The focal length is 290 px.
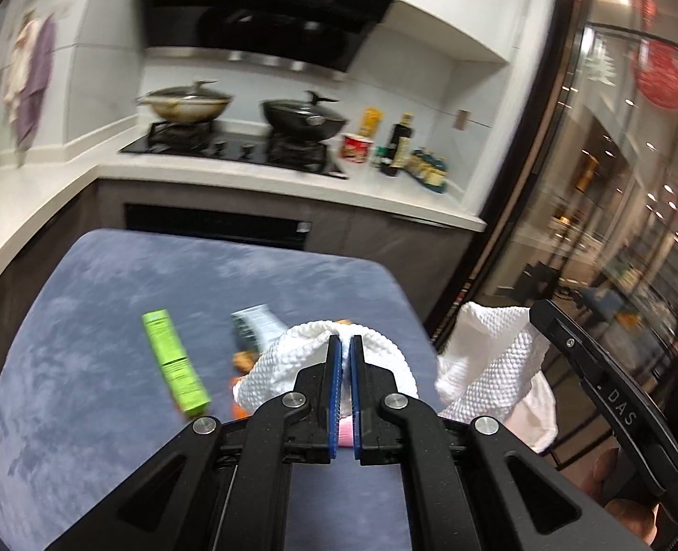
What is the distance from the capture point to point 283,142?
95.6 cm

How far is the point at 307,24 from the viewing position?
2.557 feet

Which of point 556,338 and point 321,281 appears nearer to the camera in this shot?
point 556,338

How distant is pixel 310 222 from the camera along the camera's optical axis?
856 millimetres

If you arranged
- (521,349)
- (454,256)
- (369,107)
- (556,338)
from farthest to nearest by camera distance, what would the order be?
(369,107) → (454,256) → (521,349) → (556,338)

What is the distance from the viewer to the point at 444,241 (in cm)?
102.0

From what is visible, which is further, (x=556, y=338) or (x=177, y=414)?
(x=177, y=414)

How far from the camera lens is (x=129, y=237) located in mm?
462

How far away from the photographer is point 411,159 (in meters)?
1.251

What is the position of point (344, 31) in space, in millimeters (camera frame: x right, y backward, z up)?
(14, -812, 919)

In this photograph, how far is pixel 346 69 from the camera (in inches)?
38.64

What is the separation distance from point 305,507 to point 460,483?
265mm

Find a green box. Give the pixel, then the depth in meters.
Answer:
(175, 362), 0.273 meters

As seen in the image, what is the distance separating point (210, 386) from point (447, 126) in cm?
138.5

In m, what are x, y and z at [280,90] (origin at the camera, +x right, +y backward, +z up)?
(-0.254, -1.046, 0.791)

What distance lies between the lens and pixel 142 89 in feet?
2.821

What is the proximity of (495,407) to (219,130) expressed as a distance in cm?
129.2

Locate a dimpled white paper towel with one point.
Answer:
(297,353)

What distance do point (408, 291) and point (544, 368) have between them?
24.03 inches
